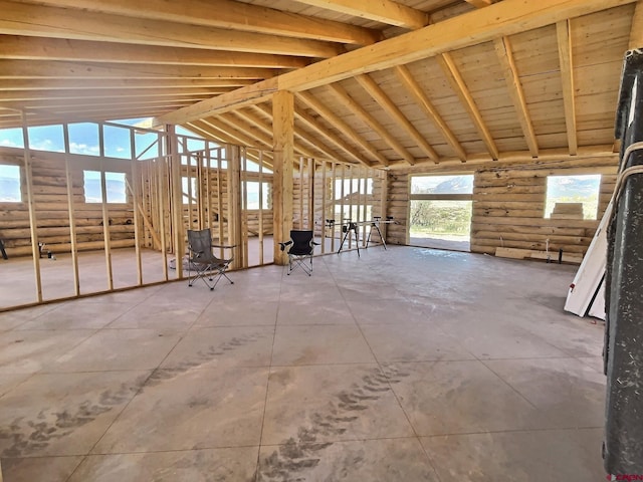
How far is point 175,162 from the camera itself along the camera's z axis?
5031 millimetres

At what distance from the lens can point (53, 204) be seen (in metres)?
7.61

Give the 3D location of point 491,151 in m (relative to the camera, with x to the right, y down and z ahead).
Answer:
(3.83, -2.02, 7.05)

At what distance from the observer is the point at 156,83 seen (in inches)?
189

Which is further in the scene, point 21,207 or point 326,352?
point 21,207

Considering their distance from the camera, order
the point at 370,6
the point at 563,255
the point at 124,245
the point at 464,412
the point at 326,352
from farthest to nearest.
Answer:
the point at 124,245
the point at 563,255
the point at 370,6
the point at 326,352
the point at 464,412

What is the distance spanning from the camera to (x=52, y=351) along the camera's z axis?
258cm

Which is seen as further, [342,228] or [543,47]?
[342,228]

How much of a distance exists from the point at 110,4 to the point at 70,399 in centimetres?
316

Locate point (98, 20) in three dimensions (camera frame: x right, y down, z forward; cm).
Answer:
(-217, -215, 305)

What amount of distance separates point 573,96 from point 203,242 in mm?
6262

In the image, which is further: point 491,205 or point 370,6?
point 491,205

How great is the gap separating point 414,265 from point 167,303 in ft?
14.9

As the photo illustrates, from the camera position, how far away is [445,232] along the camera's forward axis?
508 inches

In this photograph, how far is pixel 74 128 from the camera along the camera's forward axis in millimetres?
7270

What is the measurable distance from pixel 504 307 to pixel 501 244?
182 inches

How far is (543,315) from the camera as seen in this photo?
360 cm

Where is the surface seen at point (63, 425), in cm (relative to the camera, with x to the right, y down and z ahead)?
(-143, 102, 174)

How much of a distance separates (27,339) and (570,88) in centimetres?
731

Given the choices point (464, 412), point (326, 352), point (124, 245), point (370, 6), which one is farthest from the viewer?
point (124, 245)

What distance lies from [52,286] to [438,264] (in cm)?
663

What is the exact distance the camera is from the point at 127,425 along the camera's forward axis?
174 centimetres

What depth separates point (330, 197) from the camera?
38.1 ft
